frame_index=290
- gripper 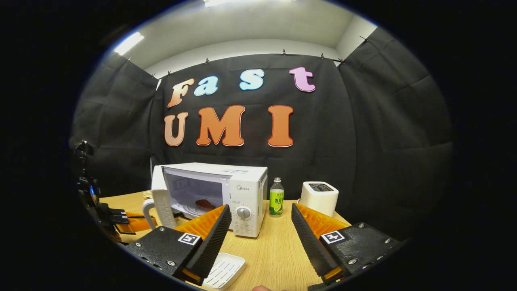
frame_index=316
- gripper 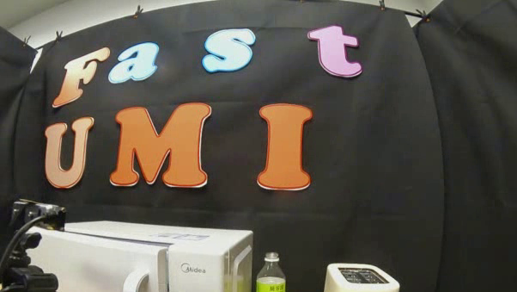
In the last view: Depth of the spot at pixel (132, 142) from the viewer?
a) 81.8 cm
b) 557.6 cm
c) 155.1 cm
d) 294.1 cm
a) 81.8 cm
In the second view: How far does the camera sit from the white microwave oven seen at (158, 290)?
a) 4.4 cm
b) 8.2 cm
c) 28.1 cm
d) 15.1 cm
c) 28.1 cm
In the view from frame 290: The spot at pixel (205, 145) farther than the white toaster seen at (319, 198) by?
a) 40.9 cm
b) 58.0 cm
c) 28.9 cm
a) 40.9 cm
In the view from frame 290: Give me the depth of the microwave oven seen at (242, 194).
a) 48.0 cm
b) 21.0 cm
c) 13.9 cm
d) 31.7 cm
d) 31.7 cm
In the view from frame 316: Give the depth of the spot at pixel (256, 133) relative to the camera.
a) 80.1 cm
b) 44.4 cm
a) 80.1 cm
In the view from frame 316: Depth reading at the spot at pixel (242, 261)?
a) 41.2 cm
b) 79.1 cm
a) 41.2 cm
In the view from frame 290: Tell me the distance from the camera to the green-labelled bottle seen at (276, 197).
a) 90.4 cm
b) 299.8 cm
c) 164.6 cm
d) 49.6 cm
d) 49.6 cm
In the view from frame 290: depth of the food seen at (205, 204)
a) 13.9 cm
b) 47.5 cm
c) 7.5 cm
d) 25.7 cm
b) 47.5 cm
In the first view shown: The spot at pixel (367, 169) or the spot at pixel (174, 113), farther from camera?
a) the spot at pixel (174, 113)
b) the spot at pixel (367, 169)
a) the spot at pixel (174, 113)
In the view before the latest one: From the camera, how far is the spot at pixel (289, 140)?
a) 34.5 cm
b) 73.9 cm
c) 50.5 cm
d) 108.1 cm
b) 73.9 cm
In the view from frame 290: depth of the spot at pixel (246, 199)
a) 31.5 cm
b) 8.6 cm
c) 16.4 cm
a) 31.5 cm
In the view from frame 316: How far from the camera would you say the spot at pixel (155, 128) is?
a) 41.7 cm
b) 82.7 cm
b) 82.7 cm
